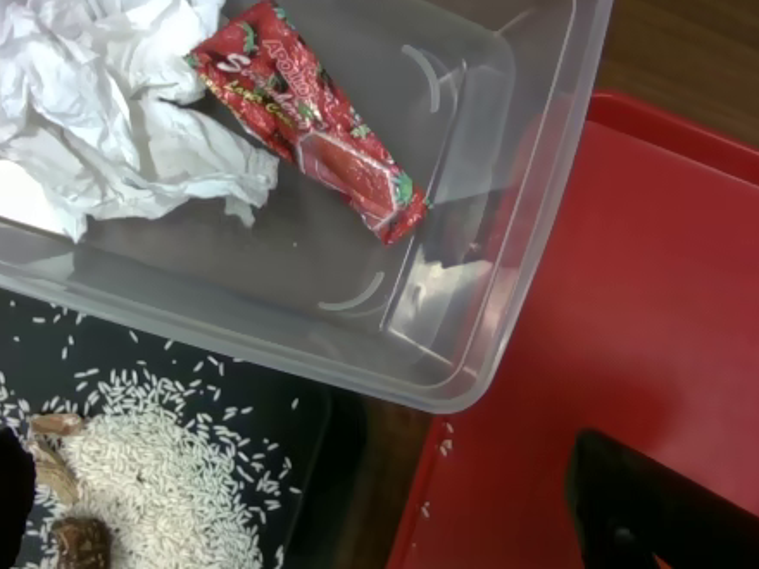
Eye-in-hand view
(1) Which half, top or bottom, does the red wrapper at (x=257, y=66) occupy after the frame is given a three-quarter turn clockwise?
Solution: bottom
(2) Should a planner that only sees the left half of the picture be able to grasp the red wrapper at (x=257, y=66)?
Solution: yes
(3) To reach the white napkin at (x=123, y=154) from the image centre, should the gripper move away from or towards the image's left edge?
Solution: towards
